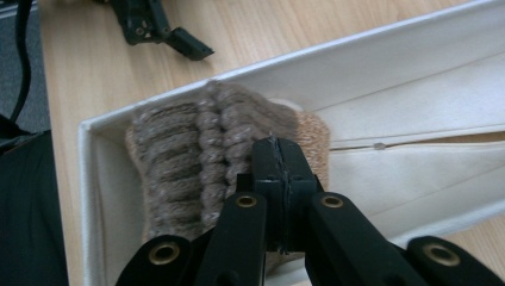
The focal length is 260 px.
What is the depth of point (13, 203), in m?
0.28
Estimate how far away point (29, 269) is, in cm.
26.8
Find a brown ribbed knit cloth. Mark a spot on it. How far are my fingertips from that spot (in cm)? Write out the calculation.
Where the fingertips would meet: at (272, 157), depth ~ 11.2 cm
Brown ribbed knit cloth: at (192, 138), depth ~ 12.6 cm
Ahead = object depth - fingertip depth = 12.6 - 11.2 = 1.4 cm
Right of the fingertips ~ -3.8 cm
Down from the fingertips ~ -0.8 cm
Straight-line distance = sqrt(ahead**2 + right**2 + down**2) = sqrt(1.4**2 + (-3.8)**2 + (-0.8)**2) = 4.1 cm
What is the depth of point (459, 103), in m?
0.23
